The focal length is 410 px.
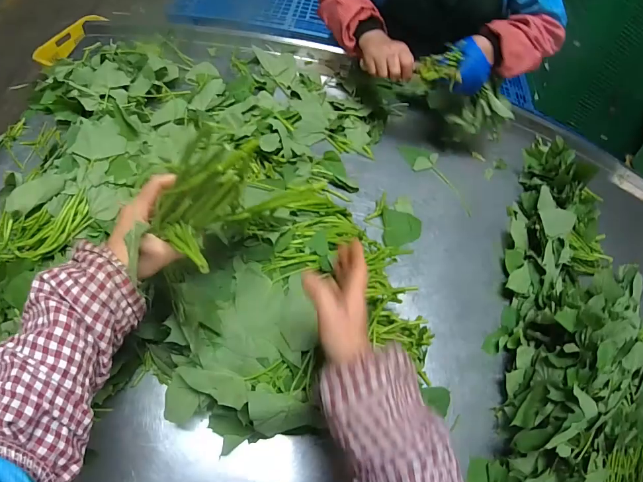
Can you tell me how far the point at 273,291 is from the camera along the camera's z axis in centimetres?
50.3

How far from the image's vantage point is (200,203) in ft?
1.170

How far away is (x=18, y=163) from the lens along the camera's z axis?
0.638 metres

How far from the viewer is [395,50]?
2.176 ft

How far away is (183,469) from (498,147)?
2.901 ft

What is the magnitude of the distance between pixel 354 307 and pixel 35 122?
2.534 feet

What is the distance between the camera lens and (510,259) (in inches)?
27.62

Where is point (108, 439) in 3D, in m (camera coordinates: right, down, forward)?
(-0.289, 0.290, 0.473)

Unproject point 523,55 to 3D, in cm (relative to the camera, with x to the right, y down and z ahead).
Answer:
(40.5, -33.5, 64.2)

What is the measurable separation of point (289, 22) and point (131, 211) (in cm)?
203.1

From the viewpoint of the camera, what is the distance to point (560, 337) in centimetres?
59.5

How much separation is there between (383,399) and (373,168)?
51.2 centimetres

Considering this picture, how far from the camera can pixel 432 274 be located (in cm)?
69.6

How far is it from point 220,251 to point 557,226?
2.057 ft

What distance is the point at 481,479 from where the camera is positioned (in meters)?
0.544

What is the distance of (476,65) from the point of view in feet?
2.038

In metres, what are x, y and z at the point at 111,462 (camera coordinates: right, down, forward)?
(-0.279, 0.321, 0.460)
